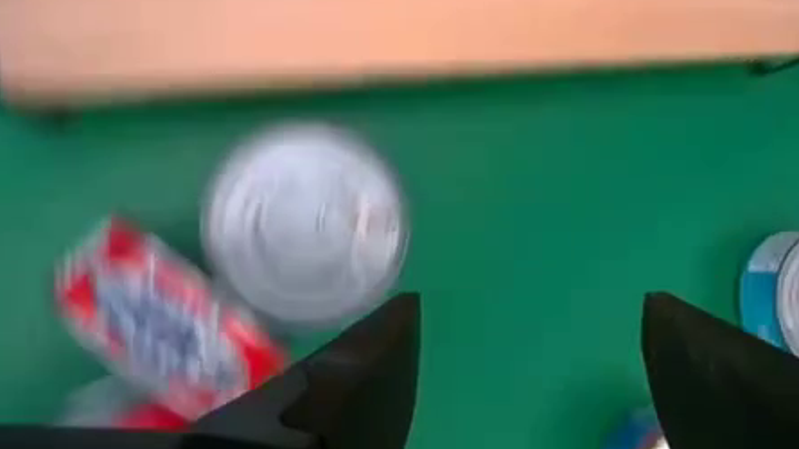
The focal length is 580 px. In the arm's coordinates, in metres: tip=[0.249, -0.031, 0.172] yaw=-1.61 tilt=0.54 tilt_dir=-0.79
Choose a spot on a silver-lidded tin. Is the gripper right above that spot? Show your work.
Silver-lidded tin: at (304, 225)
Spot straight below the gripper: (351, 270)
Error right in the picture ≈ -0.021 m
Error up in the picture ≈ 0.020 m
Picture right, in the arm's axes = (cos(yaw), sin(yaw)) = (cos(-1.61), sin(-1.61)) = (-0.039, -0.999)
Picture up, in the arm's axes = (-sin(yaw), cos(yaw)) = (0.999, -0.039)
Move = error right × picture right + error up × picture up = -0.021 × (-0.039, -0.999) + 0.020 × (0.999, -0.039) = (0.021, 0.020) m
Goal = tip + move = (0.249, -0.031) + (0.021, 0.020) = (0.270, -0.011) m
Distance to move = √(0.021² + 0.020²) = 0.029 m
Lined up (within 0.02 m)? 0.029 ≥ 0.02, so no
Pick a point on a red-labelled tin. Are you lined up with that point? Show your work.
Red-labelled tin: at (160, 318)
Spot straight below the gripper: (351, 270)
Error right in the picture ≈ -0.072 m
Error up in the picture ≈ -0.012 m
Picture right, in the arm's axes = (cos(yaw), sin(yaw)) = (cos(-1.61), sin(-1.61)) = (-0.039, -0.999)
Picture up, in the arm's axes = (-sin(yaw), cos(yaw)) = (0.999, -0.039)
Move = error right × picture right + error up × picture up = -0.072 × (-0.039, -0.999) + (-0.012) × (0.999, -0.039) = (-0.009, 0.072) m
Goal = tip + move = (0.249, -0.031) + (-0.009, 0.072) = (0.240, 0.041) m
Distance to move = √((-0.009)² + 0.072²) = 0.073 m
Lined up (within 0.02 m)? 0.073 ≥ 0.02, so no
